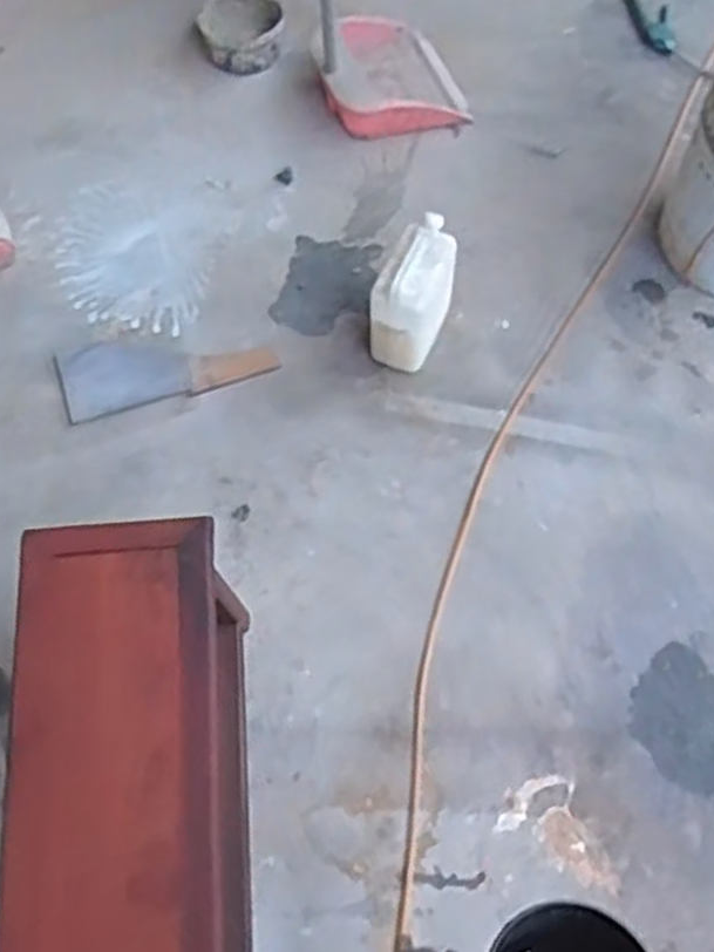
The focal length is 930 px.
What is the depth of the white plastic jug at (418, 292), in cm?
147.3
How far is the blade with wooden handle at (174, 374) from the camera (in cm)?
153.3
